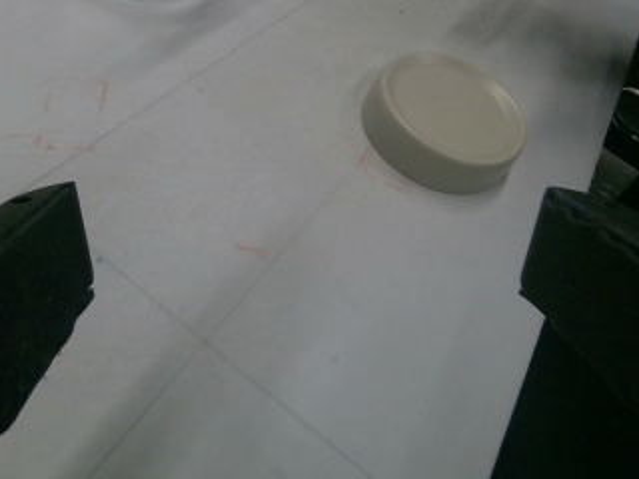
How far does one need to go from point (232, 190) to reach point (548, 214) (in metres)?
0.132

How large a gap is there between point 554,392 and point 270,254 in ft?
0.418

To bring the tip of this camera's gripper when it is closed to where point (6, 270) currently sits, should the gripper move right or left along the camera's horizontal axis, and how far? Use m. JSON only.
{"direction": "left", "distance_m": 0.041}

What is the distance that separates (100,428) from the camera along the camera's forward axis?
0.126m

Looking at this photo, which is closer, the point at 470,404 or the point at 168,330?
the point at 168,330

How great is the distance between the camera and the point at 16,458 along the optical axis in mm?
116

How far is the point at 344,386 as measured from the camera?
157 millimetres

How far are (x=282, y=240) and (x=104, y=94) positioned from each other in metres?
0.108

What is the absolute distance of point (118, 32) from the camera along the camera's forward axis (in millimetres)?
214

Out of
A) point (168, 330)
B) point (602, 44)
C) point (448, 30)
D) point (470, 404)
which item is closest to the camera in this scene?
point (168, 330)

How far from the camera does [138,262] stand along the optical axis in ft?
0.514

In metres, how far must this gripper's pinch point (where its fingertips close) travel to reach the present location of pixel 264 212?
0.079

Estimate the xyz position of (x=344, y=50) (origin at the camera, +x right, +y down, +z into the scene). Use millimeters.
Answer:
(14, -112, 258)

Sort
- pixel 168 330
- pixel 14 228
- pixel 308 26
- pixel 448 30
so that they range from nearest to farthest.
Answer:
pixel 14 228
pixel 168 330
pixel 308 26
pixel 448 30

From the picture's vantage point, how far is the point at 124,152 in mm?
179

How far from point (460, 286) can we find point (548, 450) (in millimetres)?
68

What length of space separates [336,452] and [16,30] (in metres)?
0.234

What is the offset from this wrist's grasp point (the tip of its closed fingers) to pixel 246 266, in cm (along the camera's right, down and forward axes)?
(-2.4, 1.5, 6.2)

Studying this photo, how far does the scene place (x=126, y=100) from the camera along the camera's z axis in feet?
0.632

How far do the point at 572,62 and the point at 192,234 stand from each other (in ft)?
1.014

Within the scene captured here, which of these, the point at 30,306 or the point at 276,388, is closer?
the point at 30,306

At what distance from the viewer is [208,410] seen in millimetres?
139

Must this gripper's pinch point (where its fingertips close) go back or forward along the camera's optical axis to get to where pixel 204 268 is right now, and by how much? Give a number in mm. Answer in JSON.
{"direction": "forward", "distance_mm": 56}

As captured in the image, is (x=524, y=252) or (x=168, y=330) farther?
(x=524, y=252)

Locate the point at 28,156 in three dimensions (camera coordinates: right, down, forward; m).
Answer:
(-0.118, -0.034, 0.164)

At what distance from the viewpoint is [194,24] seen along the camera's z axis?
0.233 meters

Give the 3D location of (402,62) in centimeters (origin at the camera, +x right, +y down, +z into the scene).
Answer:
(4.3, -9.4, 23.5)
